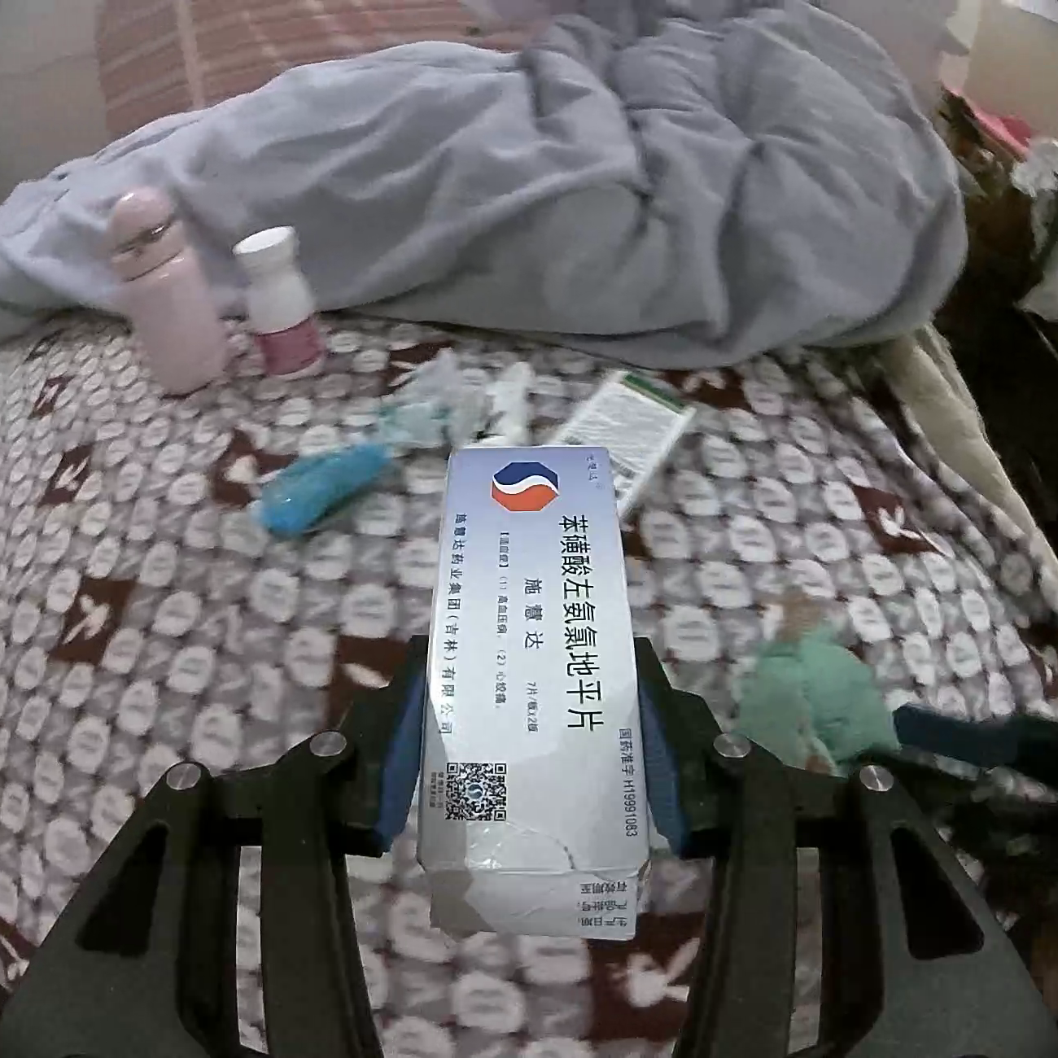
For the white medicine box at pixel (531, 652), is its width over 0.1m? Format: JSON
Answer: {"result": false}
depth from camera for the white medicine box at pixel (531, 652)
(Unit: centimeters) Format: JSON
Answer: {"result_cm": 10.4}
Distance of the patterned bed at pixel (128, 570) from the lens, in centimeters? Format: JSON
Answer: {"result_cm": 21.6}
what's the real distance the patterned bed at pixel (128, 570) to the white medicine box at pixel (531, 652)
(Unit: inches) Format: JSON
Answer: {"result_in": 9.9}
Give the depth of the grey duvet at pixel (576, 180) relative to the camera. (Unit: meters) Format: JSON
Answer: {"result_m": 0.239}
